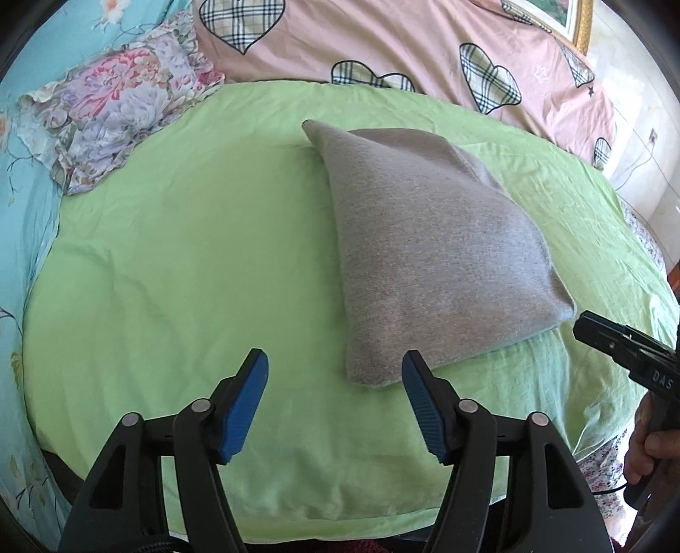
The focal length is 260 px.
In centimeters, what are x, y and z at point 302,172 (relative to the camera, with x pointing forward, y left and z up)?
(28.5, 3.8, 13.2)

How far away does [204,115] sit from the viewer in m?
0.372

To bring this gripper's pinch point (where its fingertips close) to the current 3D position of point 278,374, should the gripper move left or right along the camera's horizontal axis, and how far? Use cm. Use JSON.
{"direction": "left", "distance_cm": 3.5}

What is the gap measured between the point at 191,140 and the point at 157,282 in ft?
0.931

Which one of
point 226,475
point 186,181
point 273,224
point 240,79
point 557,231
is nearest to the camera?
point 226,475

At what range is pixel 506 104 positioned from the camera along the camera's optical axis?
458 mm

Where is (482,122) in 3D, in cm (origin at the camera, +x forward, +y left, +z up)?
(47.2, -35.9, 39.5)

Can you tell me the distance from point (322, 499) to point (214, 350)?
11.8 centimetres

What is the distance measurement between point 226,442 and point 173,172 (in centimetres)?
34.3

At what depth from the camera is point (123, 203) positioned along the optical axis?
0.768ft

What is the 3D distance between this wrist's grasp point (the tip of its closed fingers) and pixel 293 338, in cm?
4.9

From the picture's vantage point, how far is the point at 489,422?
0.061 m

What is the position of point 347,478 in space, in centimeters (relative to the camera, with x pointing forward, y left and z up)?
(12.4, -0.8, -11.4)

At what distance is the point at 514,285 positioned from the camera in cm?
17.8

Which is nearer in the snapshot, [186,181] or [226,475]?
[226,475]

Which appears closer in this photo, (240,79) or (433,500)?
(433,500)

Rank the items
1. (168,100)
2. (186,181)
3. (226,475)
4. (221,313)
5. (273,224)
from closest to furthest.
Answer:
(226,475) → (221,313) → (273,224) → (186,181) → (168,100)

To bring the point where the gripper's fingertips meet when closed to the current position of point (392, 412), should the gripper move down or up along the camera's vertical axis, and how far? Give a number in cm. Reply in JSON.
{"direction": "down", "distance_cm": 4.5}

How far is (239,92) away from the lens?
1.361 ft

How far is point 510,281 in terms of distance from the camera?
0.178 m

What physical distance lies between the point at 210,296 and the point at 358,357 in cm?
11.7

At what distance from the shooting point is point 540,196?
14.35 inches

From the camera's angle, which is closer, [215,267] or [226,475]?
[226,475]

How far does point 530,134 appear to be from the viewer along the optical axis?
0.487 metres

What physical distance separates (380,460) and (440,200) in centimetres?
18.8

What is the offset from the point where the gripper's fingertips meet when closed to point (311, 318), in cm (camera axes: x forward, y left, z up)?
(5.0, 1.6, 1.2)

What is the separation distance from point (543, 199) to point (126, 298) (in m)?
0.624
